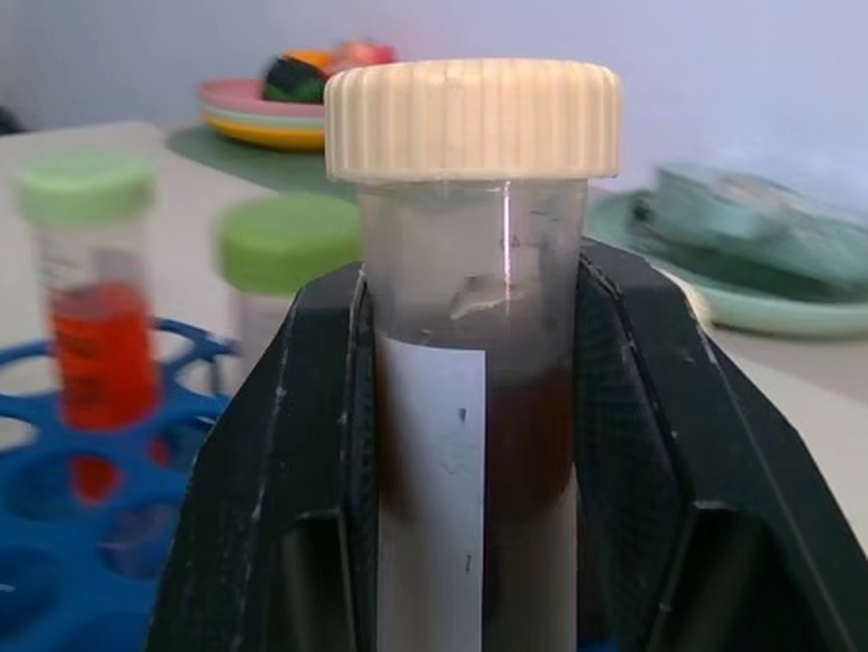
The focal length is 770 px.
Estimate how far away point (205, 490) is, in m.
0.06
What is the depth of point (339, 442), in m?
0.06
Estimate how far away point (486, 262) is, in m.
0.08
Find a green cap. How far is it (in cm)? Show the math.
Pixel: (78, 190)
Edges: (18, 196), (153, 182)
Size in the image = √((153 - 18)² + (196 - 182)²) = 136 px
Real size ≈ 3.4 cm
Distance = focal length × real size / size in the image = 770 × 3.4 / 136 = 19.2 cm
